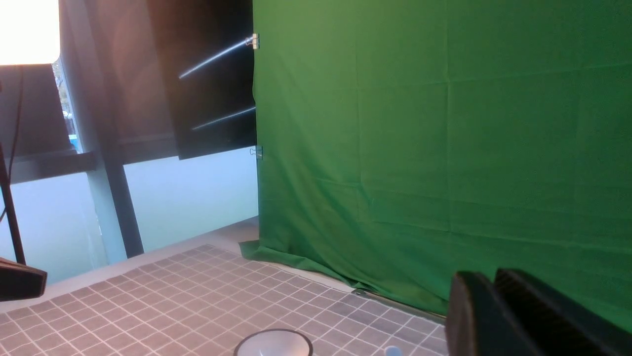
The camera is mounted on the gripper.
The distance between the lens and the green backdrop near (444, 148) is 29.6 inches.
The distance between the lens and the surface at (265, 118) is 40.4 inches.
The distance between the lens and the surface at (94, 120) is 44.7 inches.
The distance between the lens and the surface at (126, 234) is 48.6 inches.
